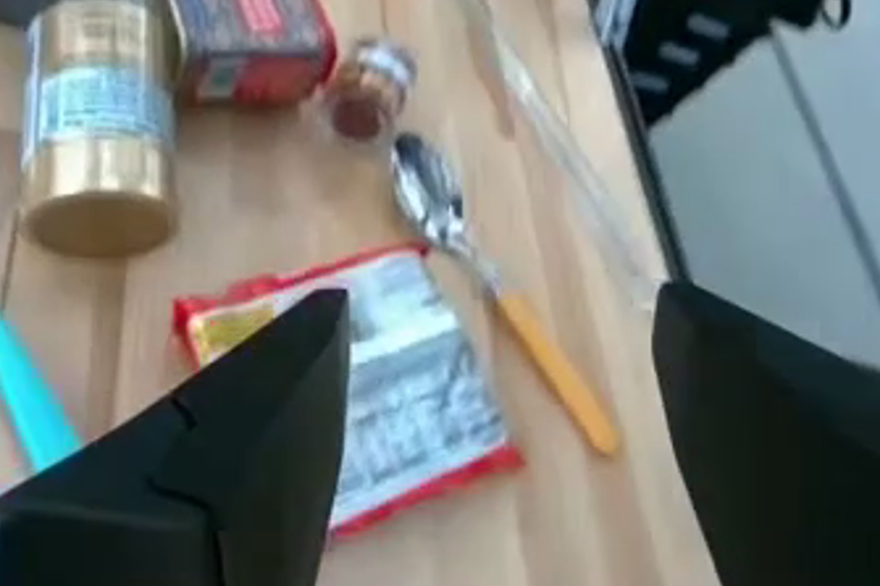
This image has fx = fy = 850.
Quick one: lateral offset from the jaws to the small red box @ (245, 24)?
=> 97 mm left.
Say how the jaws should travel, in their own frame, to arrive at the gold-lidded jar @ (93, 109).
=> 139 mm left / 33 mm down / 216 mm forward.
